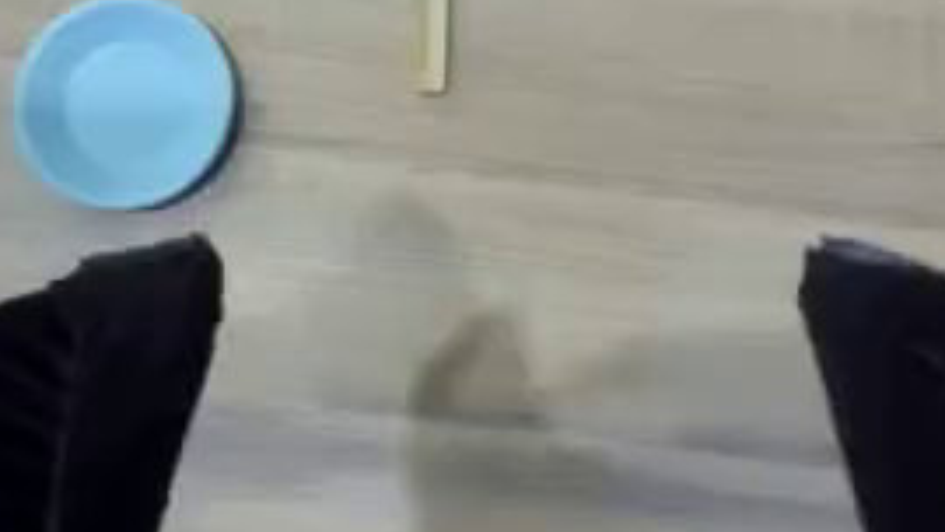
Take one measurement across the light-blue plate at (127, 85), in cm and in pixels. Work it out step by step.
True span ≈ 7.9 cm
Opposite edges: (15, 103), (236, 103)
Span in the image = 236 - 15 = 221 px
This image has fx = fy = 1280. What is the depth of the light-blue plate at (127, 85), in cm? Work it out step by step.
Depth = focal length · true span / span in the image = 1280 · 7.9 / 221 = 45.8 cm
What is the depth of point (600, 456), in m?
0.449
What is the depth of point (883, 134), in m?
0.464
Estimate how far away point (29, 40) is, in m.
0.473
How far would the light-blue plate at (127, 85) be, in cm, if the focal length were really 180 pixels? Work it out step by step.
Depth = focal length · true span / span in the image = 180 · 7.9 / 221 = 6.4 cm
